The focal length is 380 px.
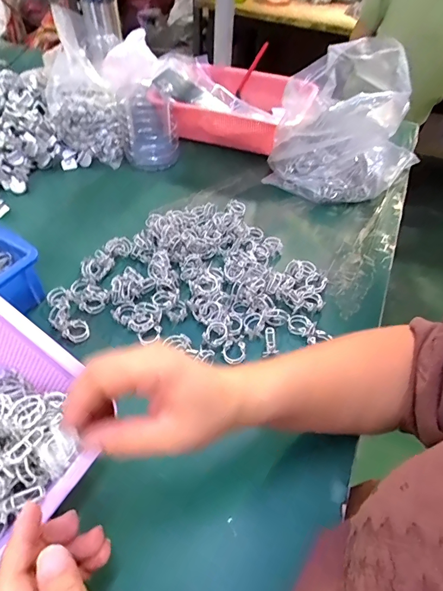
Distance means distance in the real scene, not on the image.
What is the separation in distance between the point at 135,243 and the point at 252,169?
1.004 feet

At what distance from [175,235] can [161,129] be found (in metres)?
0.287

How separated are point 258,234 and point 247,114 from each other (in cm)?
31.3

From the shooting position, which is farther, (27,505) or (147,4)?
(147,4)

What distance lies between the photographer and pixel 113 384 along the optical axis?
8.57 inches

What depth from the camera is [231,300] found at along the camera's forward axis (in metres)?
0.467

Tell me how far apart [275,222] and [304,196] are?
0.258 feet

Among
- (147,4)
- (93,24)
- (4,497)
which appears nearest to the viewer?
(4,497)

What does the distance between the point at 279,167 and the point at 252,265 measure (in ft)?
0.865

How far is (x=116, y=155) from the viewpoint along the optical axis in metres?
0.691

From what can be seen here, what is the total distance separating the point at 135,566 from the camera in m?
0.291

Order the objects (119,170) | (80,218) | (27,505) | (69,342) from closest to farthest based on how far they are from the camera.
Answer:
(27,505), (69,342), (80,218), (119,170)

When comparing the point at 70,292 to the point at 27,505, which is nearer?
the point at 27,505

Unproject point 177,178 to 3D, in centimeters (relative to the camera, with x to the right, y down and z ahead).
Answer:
(-8.1, -21.4, 69.4)

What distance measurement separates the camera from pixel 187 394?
0.767 ft

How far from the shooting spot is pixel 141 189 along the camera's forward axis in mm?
661

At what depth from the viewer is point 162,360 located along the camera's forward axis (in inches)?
9.14

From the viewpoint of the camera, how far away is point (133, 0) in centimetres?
171.0

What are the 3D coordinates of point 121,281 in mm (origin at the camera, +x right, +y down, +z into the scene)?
(-123, -17, 465)

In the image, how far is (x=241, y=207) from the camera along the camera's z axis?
0.605m

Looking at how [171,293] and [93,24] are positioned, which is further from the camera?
[93,24]

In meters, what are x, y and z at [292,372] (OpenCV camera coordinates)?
(0.056, 0.060, 0.297)

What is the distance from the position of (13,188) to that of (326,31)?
1.314 meters
